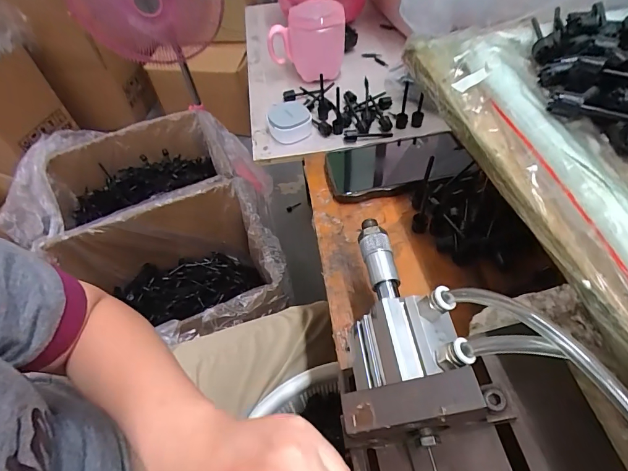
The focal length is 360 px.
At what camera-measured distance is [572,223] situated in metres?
0.19

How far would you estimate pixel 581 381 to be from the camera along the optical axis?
0.23m

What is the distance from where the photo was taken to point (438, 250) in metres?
0.35

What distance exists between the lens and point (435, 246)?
1.164ft

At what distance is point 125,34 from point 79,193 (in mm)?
452

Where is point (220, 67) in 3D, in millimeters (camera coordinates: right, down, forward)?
(-357, -640, 1382)

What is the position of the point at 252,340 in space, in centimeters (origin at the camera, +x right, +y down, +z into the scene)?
(-8.3, 14.1, 48.8)

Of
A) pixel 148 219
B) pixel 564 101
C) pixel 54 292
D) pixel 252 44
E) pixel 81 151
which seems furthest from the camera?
pixel 81 151

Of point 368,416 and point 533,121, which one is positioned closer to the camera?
point 368,416

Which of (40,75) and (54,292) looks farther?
(40,75)

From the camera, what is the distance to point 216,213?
82.7 centimetres

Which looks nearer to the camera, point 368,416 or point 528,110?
point 368,416

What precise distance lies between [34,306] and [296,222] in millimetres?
1076

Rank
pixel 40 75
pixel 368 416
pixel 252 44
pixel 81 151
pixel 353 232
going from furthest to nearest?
pixel 40 75 → pixel 81 151 → pixel 252 44 → pixel 353 232 → pixel 368 416

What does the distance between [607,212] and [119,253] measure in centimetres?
89.0

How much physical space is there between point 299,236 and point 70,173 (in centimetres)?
71.7

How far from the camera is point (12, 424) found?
0.21 m

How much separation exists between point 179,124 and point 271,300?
2.096 ft

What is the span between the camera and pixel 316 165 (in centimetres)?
44.6

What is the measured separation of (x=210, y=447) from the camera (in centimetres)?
18.9

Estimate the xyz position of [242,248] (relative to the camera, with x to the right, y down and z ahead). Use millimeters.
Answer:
(-184, 34, 935)

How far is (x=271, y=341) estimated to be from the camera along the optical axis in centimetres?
48.8

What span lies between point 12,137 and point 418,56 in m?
1.79
